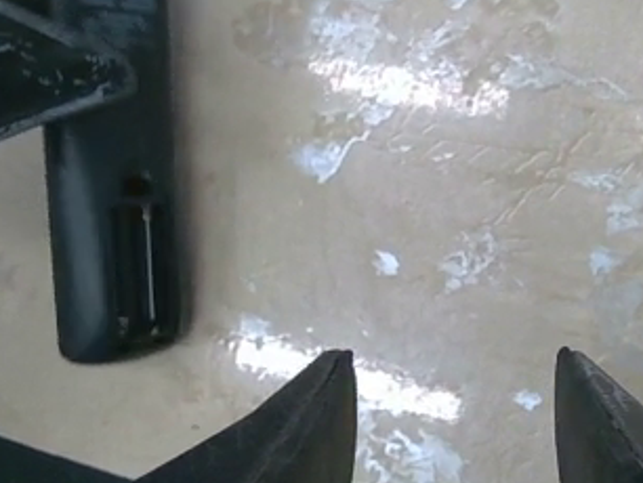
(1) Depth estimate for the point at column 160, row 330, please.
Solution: 31.5 cm.
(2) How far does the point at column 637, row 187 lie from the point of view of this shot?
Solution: 26.2 cm.
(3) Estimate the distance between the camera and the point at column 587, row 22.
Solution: 27.1 cm.
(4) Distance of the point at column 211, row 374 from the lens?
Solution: 33.2 cm.
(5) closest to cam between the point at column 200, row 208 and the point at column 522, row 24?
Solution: The point at column 522, row 24.
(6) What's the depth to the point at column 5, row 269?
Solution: 37.8 cm.
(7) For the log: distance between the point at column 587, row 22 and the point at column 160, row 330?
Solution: 18.7 cm.
